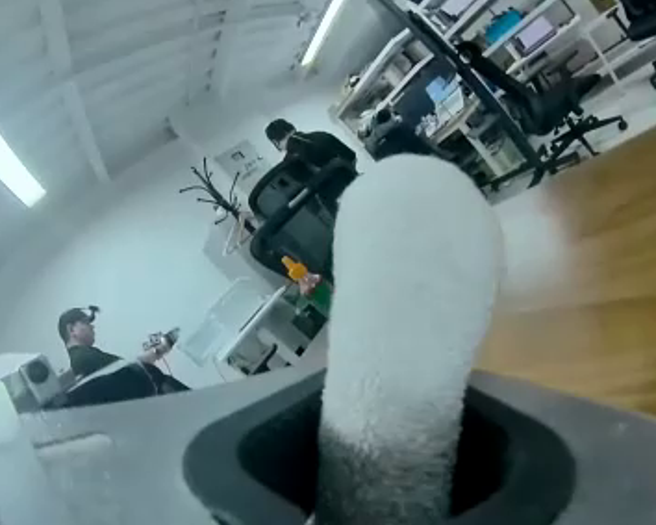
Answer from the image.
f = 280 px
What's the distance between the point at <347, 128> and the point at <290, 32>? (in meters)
Around 1.52 metres.
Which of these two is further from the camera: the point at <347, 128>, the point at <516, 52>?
It's the point at <347, 128>.
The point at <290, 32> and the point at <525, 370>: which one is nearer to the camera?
The point at <525, 370> is closer.
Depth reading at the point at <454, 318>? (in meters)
Its depth is about 0.07 metres.
